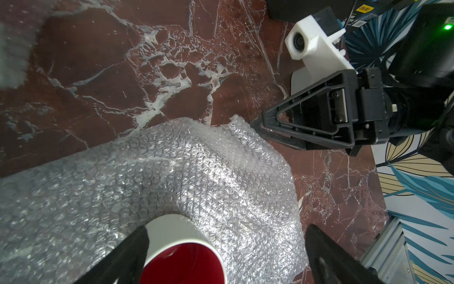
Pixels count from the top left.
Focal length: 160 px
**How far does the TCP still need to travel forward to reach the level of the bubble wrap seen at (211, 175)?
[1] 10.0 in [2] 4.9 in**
[2] 4.9 in

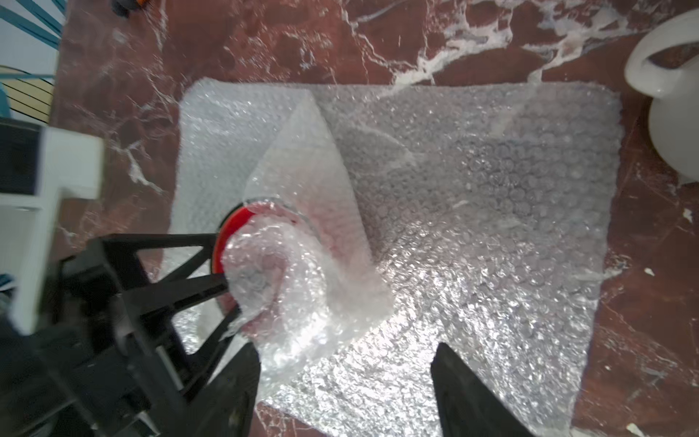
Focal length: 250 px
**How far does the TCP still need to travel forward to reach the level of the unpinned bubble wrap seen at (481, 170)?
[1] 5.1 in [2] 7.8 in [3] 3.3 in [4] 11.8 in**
[1] 5.1 in

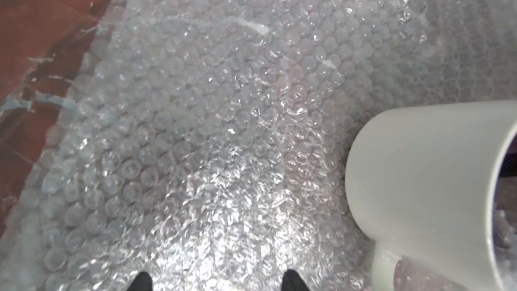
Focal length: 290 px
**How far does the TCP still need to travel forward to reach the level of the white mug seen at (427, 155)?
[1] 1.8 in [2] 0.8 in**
[1] 1.8 in

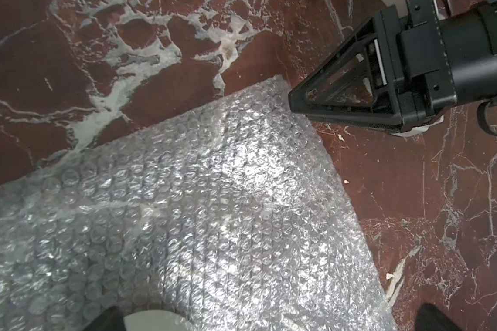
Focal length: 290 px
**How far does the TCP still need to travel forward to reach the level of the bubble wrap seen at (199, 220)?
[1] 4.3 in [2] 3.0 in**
[1] 4.3 in

